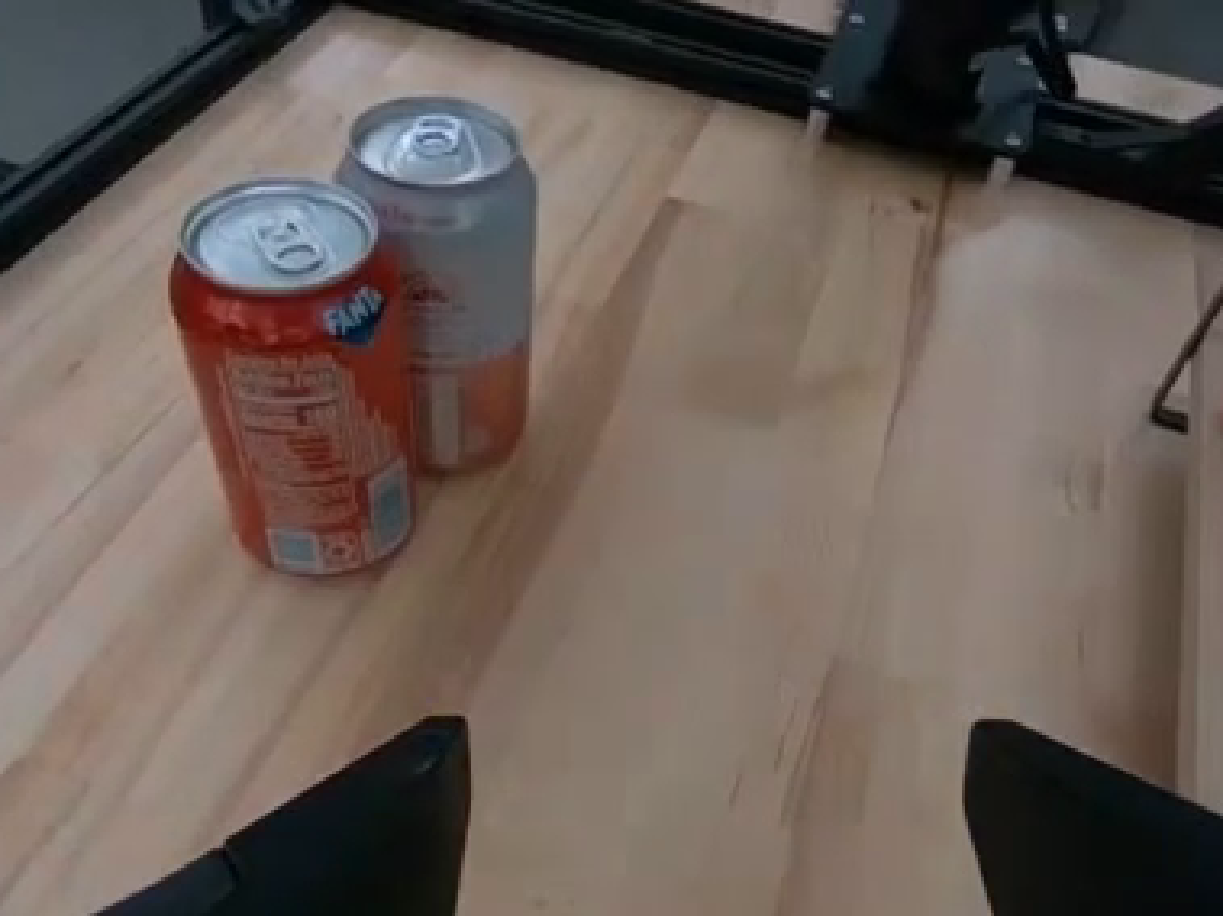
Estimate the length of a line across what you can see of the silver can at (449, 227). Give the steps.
Physical size ~ 12.8 cm
Edge pixels: (412, 97), (513, 447)
Size in the image = sqrt((513 - 412)**2 + (447 - 97)**2) = 364 px
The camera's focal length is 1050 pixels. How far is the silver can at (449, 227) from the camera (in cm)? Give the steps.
Distance = focal length * physical size / size in the image = 1050 * 12.8 / 364 = 36.9 cm
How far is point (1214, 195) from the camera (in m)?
0.581
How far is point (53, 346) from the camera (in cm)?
42.8
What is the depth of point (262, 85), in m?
0.576
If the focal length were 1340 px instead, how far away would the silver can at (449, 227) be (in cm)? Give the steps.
Distance = focal length * physical size / size in the image = 1340 * 12.8 / 364 = 47.1 cm
